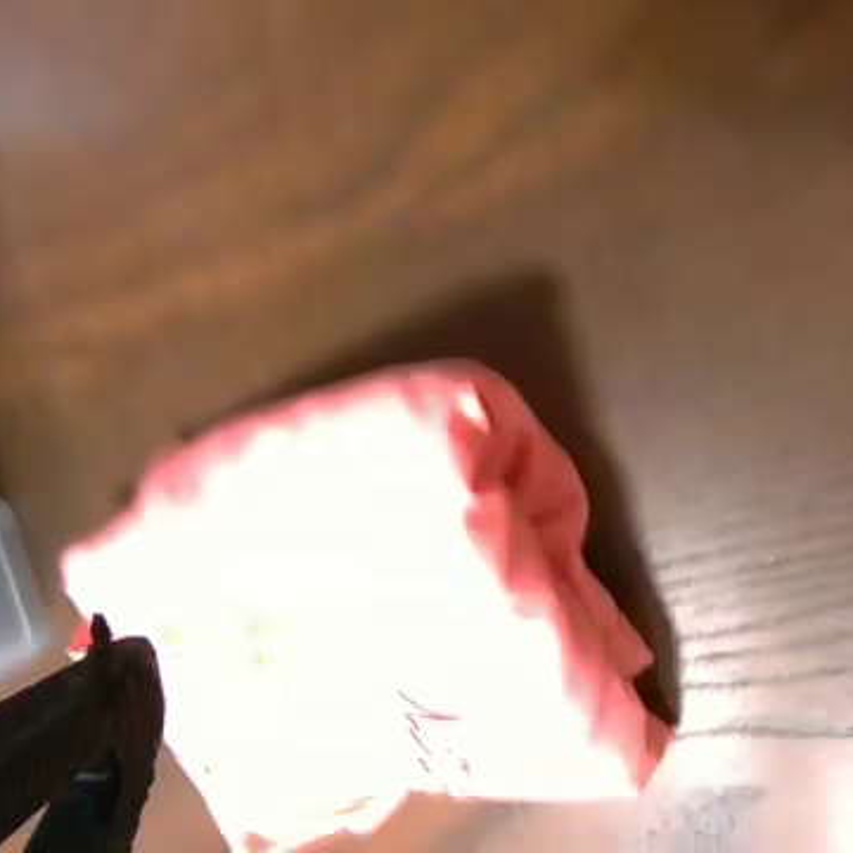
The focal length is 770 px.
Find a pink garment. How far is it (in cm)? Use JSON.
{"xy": [406, 652], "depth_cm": 19.3}
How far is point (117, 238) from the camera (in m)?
0.27
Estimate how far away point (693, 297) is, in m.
0.19
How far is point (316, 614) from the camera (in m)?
0.20
